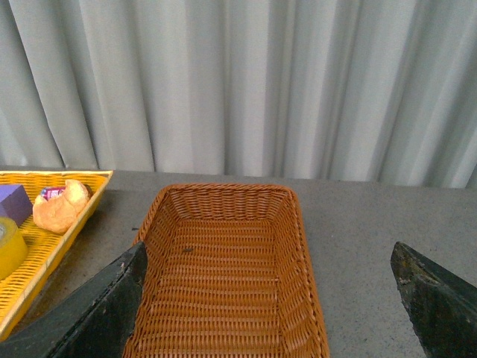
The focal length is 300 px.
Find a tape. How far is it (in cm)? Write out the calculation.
Location: (13, 250)
Opposite edges: (13, 221), (13, 271)
Size in the image = 271 − 221 = 50 px
Physical size ≈ 7.7 cm
Depth = focal length × physical size ÷ size in the image = 300 × 7.7 ÷ 50 = 46.2 cm
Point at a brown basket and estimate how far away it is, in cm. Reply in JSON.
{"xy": [231, 287], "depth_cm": 41.8}
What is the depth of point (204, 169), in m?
0.73
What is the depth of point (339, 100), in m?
0.66
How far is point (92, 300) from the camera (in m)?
0.07
